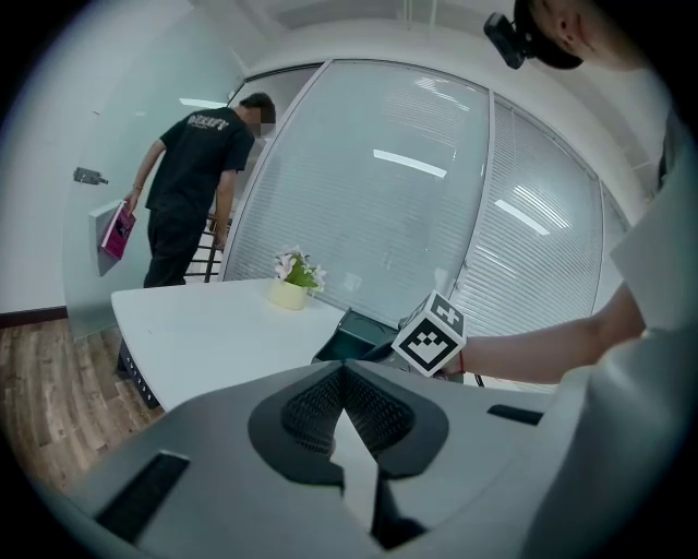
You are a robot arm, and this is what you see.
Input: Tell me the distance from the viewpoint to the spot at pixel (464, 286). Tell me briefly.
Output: 0.617 m or so.
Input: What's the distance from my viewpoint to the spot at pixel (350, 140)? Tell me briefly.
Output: Approximately 0.672 m.
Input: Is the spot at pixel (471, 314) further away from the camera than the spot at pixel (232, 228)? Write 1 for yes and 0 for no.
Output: 0
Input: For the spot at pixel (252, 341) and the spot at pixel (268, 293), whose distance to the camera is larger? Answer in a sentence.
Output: The spot at pixel (268, 293) is further.
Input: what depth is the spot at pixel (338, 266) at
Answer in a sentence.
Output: It's 0.714 m away.
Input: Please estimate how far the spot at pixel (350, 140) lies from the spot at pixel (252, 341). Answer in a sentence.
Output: I'd say 0.923 m.
